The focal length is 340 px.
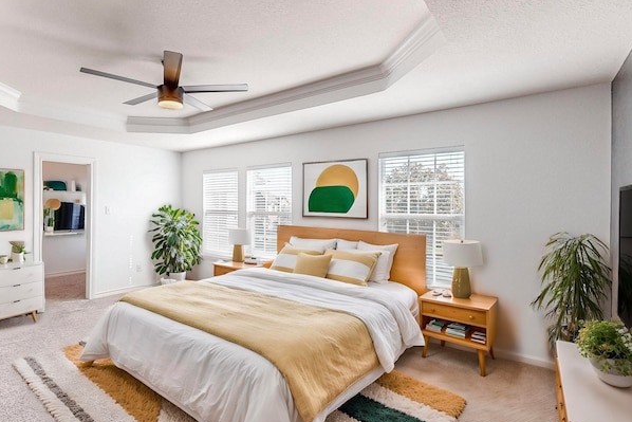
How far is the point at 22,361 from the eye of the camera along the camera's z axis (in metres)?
2.98

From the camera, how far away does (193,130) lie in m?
4.59

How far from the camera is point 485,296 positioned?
323cm

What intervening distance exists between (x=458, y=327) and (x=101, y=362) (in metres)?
3.12

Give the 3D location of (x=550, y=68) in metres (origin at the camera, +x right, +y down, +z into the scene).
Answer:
(1.68, -1.03, 2.46)

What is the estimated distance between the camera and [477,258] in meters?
3.07

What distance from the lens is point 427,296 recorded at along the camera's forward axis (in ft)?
10.6

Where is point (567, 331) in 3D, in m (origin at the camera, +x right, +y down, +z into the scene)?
(1.92, 0.92, 2.65)

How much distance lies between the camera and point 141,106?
4.00 meters

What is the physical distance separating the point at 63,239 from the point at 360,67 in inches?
269

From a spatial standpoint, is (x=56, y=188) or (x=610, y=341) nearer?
(x=610, y=341)

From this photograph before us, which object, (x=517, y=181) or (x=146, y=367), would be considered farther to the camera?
(x=517, y=181)

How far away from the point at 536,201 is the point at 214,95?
10.8 feet

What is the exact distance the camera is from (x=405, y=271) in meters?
3.61

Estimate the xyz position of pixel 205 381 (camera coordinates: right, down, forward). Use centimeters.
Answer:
(-65, 100, 202)

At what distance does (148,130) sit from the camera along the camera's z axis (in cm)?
459

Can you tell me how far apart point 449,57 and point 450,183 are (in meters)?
1.48

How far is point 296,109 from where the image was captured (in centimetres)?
351

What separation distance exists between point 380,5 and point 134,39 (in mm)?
1729

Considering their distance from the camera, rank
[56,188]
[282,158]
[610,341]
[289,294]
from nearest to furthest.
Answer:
[610,341]
[289,294]
[282,158]
[56,188]

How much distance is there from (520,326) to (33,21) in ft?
14.4

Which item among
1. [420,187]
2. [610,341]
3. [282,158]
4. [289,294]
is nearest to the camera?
[610,341]
